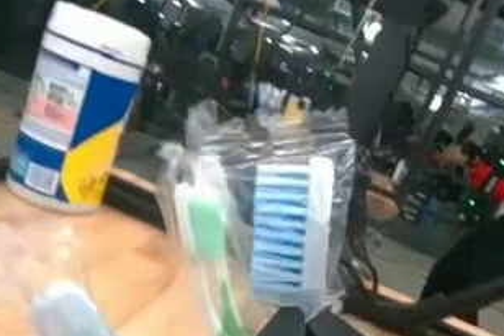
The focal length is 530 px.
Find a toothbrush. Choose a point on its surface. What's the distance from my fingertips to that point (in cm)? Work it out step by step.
Where the fingertips would meet: at (306, 326), depth: about 11.0 cm
Toothbrush: at (306, 235), depth: about 11.5 cm
Ahead = object depth - fingertip depth = 11.5 - 11.0 = 0.5 cm
Right of the fingertips: about 0.1 cm
Down from the fingertips: about -1.9 cm
Total distance = sqrt(ahead^2 + right^2 + down^2) = sqrt(0.5^2 + 0.1^2 + (-1.9)^2) = 2.0 cm
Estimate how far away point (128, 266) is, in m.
0.530
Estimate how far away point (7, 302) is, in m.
0.389
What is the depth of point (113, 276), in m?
0.497
